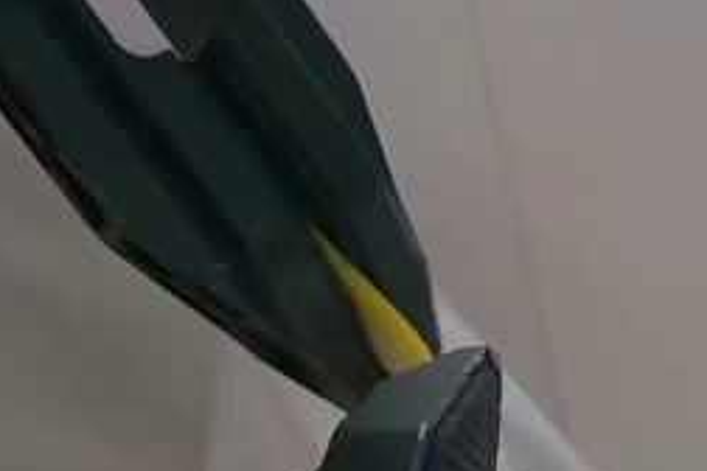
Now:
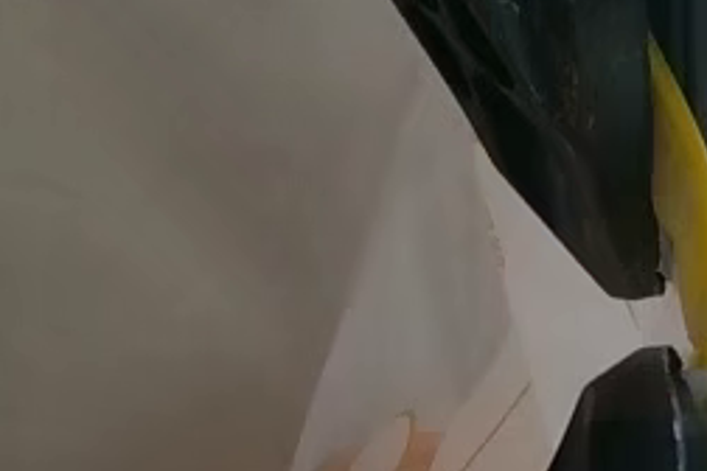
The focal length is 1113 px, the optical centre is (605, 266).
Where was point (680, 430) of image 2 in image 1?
on the gripper
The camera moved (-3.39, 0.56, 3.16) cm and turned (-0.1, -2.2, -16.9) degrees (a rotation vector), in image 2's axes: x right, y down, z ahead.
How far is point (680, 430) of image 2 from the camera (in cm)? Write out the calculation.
Same point in image 1: it moves with the camera, so can't triangulate
Estimated depth ≈ 7.5 cm
